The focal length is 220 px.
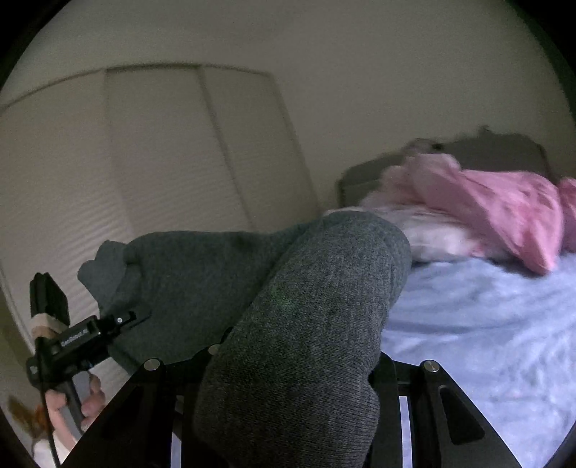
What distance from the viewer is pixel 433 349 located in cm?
36.8

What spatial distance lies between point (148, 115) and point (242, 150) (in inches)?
32.69

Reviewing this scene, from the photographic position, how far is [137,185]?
3.456 ft

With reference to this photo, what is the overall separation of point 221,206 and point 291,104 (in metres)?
1.43

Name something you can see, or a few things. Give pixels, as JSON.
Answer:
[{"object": "pants", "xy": [317, 288]}, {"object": "light blue sheet", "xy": [486, 324]}]

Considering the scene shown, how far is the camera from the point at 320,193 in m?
2.28

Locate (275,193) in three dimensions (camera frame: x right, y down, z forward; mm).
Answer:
(-136, -484, 1920)

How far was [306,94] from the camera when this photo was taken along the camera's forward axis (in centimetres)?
188.7

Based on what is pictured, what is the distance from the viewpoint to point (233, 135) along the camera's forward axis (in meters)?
1.61

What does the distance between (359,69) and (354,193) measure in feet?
4.00

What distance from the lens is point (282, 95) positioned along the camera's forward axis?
204.0cm

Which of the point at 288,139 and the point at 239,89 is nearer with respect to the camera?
the point at 239,89

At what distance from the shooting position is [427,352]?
1.209 ft

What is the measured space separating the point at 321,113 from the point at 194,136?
4.107 feet

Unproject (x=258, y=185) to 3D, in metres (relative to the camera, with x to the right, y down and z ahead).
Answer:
(-0.267, -0.517, 1.780)

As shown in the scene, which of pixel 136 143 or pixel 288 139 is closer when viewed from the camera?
pixel 136 143

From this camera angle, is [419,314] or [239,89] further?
[239,89]

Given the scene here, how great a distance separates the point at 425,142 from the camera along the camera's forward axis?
140.6 cm
